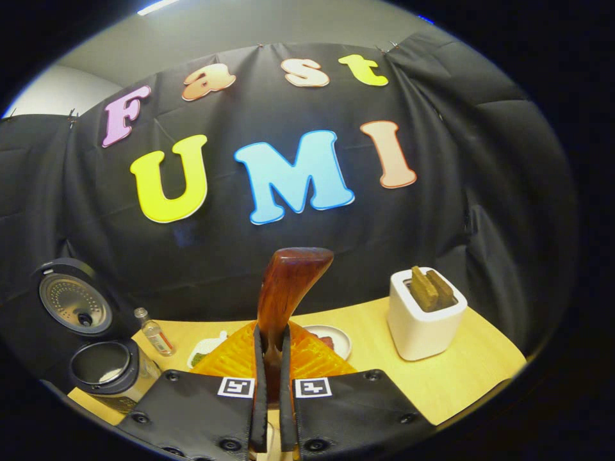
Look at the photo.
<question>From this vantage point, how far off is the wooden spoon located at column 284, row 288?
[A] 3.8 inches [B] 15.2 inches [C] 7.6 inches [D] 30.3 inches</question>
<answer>A</answer>
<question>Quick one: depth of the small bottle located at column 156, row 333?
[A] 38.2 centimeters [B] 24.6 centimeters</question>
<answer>A</answer>
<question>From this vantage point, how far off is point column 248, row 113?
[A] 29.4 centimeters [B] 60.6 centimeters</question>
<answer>B</answer>
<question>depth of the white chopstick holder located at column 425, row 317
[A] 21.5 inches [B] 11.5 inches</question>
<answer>B</answer>
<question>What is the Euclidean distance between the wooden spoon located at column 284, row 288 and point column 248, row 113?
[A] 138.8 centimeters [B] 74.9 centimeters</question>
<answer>B</answer>
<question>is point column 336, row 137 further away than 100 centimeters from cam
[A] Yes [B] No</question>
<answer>B</answer>
